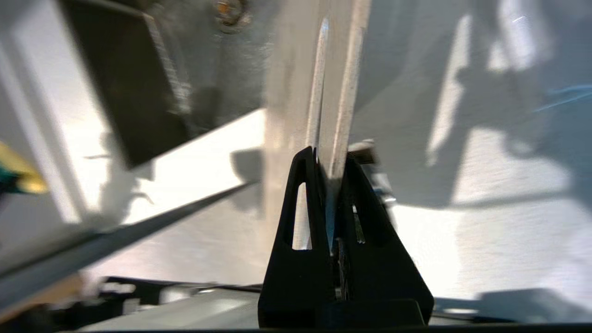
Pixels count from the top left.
Report the depth value at the surface at (200, 181).
1: 521 millimetres
2: 357 millimetres
1
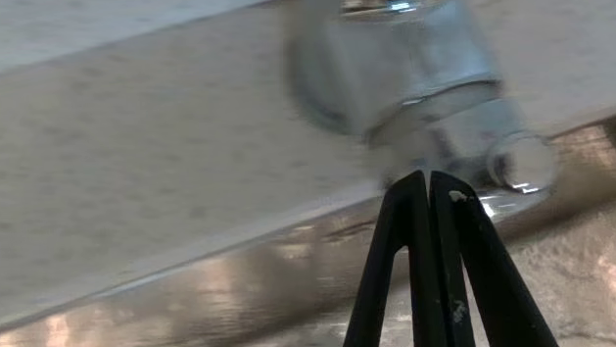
Report the depth value at the surface at (4, 15).
1: 866 millimetres
2: 447 millimetres
3: 231 millimetres
3
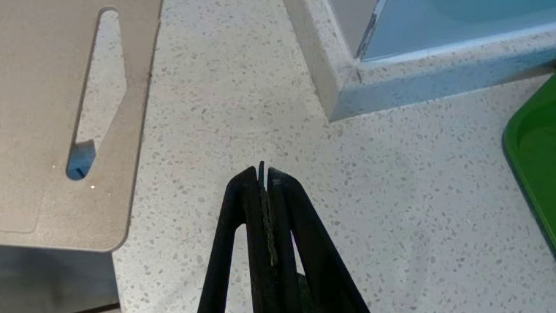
Report the depth value at the surface at (500, 79).
1: 527 millimetres
2: 354 millimetres
2
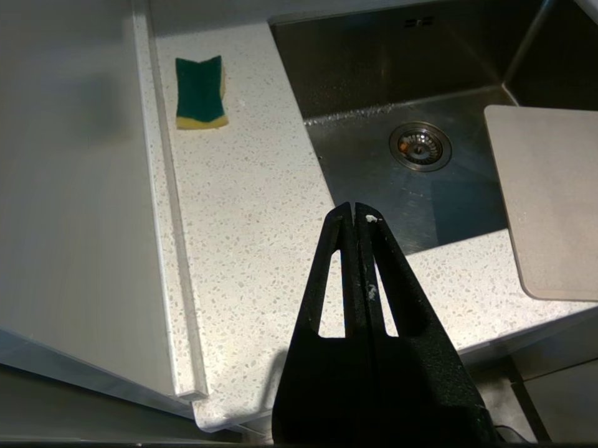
Report the depth value at the surface at (384, 129).
1: 411 millimetres
2: 765 millimetres
3: 1425 millimetres
4: 220 millimetres
2
